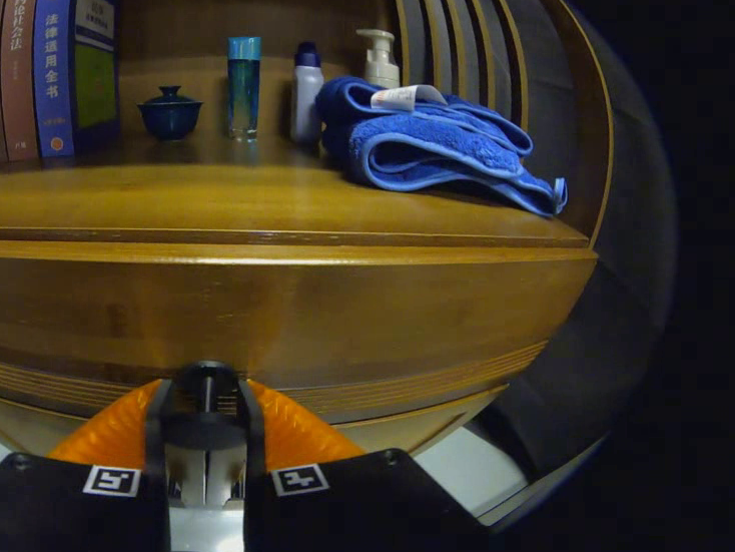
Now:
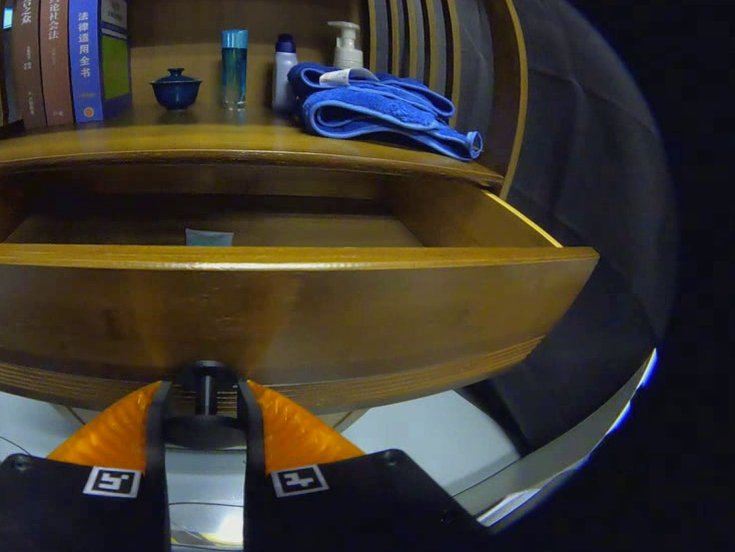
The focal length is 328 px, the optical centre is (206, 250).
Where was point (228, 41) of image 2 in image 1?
[236, 51]
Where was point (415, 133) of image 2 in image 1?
[496, 182]
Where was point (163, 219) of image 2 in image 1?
hidden
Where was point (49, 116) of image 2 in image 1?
[10, 149]
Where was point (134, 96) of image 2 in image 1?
[123, 123]
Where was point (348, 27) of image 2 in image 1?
[382, 36]
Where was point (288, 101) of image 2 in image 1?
[312, 130]
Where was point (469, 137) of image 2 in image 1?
[555, 186]
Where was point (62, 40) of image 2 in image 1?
[26, 50]
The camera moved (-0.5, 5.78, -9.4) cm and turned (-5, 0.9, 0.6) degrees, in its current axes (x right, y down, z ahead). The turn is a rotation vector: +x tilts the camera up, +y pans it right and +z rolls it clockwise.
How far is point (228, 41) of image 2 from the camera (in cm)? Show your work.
In image 1: (236, 51)
Lens distortion: too large to triangulate
Depth by eye ≈ 36.3 cm
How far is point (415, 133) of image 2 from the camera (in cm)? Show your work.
In image 1: (496, 182)
Lens distortion: too large to triangulate
Depth by eye ≈ 23.9 cm
